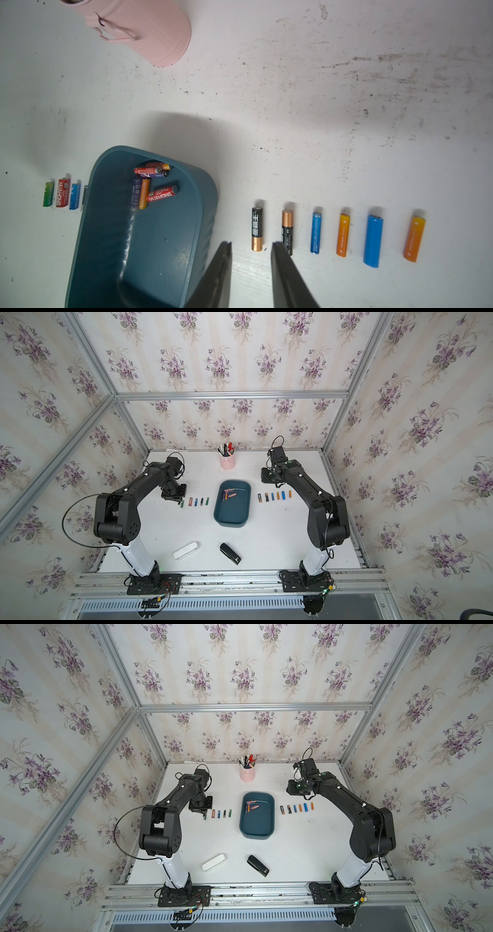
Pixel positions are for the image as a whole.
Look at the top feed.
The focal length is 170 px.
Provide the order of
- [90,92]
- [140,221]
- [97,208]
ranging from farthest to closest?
[90,92], [140,221], [97,208]

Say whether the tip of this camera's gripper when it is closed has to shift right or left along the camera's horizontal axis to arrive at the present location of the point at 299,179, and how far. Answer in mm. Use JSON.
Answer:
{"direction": "right", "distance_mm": 66}

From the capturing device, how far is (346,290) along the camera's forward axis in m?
0.199

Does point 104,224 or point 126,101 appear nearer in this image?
point 104,224

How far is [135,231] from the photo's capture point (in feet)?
0.891

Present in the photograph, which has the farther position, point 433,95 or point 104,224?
point 104,224

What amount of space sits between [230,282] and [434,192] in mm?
256

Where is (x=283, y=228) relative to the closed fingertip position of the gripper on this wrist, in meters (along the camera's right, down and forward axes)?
(0.044, 0.033, 0.112)

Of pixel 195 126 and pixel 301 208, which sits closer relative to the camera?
pixel 301 208

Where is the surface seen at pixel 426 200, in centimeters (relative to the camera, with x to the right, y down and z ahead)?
(19.2, 4.7, 18.4)

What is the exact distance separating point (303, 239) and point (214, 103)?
0.205 meters

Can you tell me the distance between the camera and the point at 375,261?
0.603ft

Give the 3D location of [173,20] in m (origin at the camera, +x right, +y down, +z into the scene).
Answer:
(-0.097, -0.166, 0.230)

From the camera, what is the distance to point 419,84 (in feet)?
0.625

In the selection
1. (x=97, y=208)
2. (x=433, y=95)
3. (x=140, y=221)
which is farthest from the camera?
(x=140, y=221)

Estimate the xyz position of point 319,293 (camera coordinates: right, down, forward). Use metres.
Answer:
(0.086, 0.156, 0.205)

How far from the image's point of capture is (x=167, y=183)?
26.2 cm

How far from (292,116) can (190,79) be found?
0.161 m

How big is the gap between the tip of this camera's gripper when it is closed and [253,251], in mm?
148

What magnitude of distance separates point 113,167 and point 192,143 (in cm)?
10.9

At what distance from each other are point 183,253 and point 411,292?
10.79 inches

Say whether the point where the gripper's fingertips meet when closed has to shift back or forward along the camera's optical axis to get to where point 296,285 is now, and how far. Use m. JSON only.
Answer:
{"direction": "back", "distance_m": 0.032}

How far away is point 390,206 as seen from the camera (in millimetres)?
192

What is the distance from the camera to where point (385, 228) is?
0.192 m

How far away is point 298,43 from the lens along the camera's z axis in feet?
0.739

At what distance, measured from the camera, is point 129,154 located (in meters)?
0.234

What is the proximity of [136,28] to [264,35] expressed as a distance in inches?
6.23
